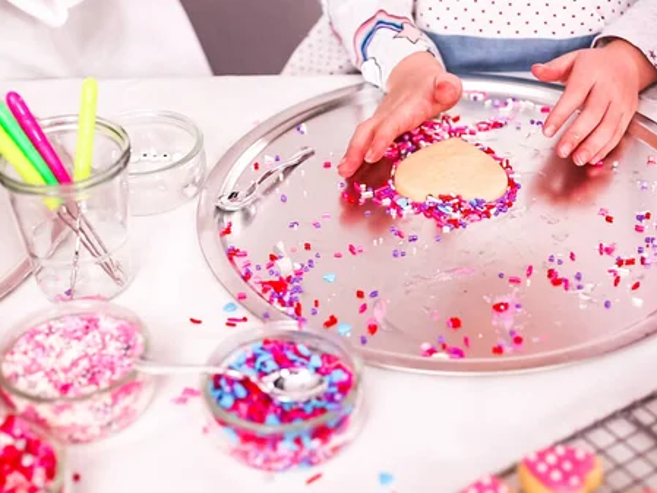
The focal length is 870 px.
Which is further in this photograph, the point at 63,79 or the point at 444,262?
the point at 63,79

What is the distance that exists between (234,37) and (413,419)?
1.49 meters

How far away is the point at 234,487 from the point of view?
596 mm

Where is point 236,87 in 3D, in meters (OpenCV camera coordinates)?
(-0.11, -0.20, 1.08)

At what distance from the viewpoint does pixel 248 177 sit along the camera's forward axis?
91 cm

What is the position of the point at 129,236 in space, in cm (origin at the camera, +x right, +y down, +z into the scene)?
(-19, -1, 81)

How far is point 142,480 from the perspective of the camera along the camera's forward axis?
1.98 feet

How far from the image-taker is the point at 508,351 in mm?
687

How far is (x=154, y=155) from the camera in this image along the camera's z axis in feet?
3.06

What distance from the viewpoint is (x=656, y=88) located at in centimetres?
102

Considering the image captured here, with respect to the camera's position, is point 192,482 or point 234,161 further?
point 234,161

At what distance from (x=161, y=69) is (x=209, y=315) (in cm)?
59

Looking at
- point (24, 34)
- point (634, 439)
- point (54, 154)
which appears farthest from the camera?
point (24, 34)

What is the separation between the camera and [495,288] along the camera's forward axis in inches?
29.4

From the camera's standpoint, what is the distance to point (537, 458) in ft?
1.84

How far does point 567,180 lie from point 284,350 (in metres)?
0.39

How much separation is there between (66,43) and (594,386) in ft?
2.84

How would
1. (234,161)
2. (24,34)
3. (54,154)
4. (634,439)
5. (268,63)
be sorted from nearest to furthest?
(634,439) < (54,154) < (234,161) < (24,34) < (268,63)

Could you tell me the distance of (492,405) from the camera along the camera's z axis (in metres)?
0.65

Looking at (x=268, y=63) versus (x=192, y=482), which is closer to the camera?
(x=192, y=482)

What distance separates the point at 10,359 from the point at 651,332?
49 centimetres

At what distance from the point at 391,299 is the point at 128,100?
0.48m

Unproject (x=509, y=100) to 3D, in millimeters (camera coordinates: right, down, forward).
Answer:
(211, -170, 1020)
